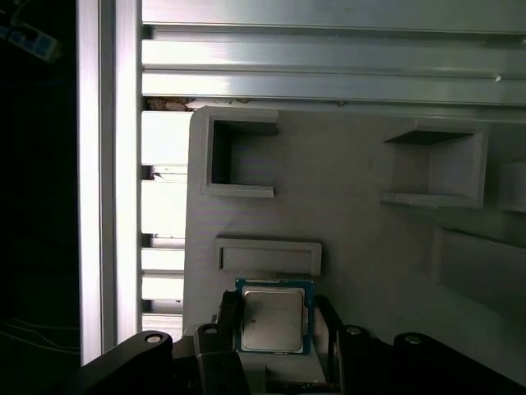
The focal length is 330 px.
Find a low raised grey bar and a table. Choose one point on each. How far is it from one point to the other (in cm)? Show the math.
Low raised grey bar: at (268, 256), depth ≈ 17.5 cm
Table: at (328, 77), depth ≈ 18.6 cm
Offset in the image plane ≈ 10.6 cm
Depth offset = 18.6 - 17.5 = 1.1 cm
Straight-line distance = sqrt(offset in the image plane^2 + depth offset^2) = sqrt(10.6^2 + 1.1^2) = 10.7 cm
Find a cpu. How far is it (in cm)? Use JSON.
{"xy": [273, 322], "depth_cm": 15.6}
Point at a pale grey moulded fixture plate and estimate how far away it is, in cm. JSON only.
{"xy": [353, 239], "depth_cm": 18.4}
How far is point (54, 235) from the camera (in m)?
1.032
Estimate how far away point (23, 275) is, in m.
1.044
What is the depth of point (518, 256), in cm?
12.7
